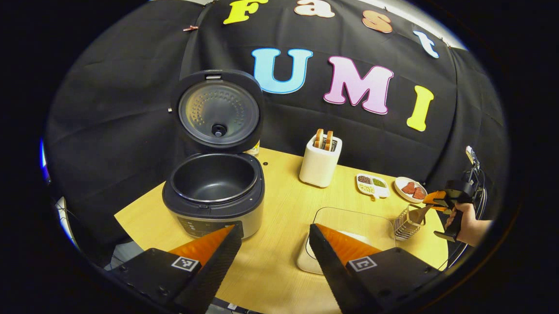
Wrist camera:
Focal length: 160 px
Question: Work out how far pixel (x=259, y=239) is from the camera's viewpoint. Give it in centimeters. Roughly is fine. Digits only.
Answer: 35

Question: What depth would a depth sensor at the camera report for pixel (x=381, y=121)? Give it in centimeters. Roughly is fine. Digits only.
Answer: 66

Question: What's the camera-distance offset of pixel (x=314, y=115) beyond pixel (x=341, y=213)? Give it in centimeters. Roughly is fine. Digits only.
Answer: 43

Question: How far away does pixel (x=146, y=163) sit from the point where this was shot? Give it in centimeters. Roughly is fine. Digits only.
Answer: 71

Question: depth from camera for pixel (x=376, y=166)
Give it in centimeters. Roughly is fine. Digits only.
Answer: 77

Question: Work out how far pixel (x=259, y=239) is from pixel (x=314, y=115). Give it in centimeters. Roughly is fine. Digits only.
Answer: 68

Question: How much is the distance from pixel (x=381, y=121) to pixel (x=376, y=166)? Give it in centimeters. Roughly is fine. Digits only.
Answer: 29

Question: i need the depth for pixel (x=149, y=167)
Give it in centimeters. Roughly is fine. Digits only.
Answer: 74

